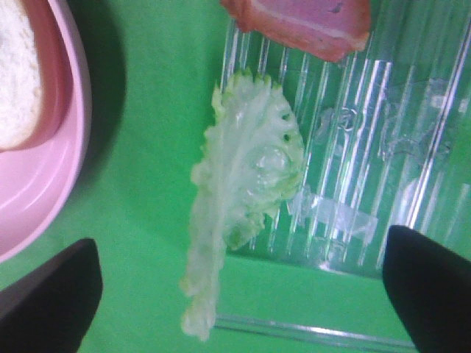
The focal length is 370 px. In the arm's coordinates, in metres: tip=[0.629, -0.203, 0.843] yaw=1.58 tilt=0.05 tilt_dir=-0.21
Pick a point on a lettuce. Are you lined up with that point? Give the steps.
Lettuce: at (249, 170)
Spot straight below the gripper: (234, 172)
Offset right in the image ≈ 0.008 m
Offset up in the image ≈ -0.005 m
Image right, in the arm's axes = (cos(yaw), sin(yaw)) = (cos(1.58), sin(1.58)) = (-0.009, 1.000)
Image up, in the arm's axes = (-sin(yaw), cos(yaw)) = (-1.000, -0.009)
Move = offset right × image right + offset up × image up = 0.008 × (-0.009, 1.000) + (-0.005) × (-1.000, -0.009) = (0.005, 0.008) m
Target = tip + move = (0.629, -0.203) + (0.005, 0.008) = (0.634, -0.195) m
Distance to move = √(0.005² + 0.008²) = 0.009 m
Lined up (within 0.02 m)? 0.009 < 0.02, so yes
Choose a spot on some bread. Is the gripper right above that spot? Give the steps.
Bread: at (33, 87)
Spot straight below the gripper: (234, 172)
Offset right in the image ≈ -0.095 m
Offset up in the image ≈ 0.038 m
Image right, in the arm's axes = (cos(yaw), sin(yaw)) = (cos(1.58), sin(1.58)) = (-0.009, 1.000)
Image up, in the arm's axes = (-sin(yaw), cos(yaw)) = (-1.000, -0.009)
Move = offset right × image right + offset up × image up = -0.095 × (-0.009, 1.000) + 0.038 × (-1.000, -0.009) = (-0.037, -0.095) m
Target = tip + move = (0.629, -0.203) + (-0.037, -0.095) = (0.592, -0.298) m
Distance to move = √((-0.037)² + (-0.095)²) = 0.102 m
Lined up (within 0.02 m)? 0.102 ≥ 0.02, so no
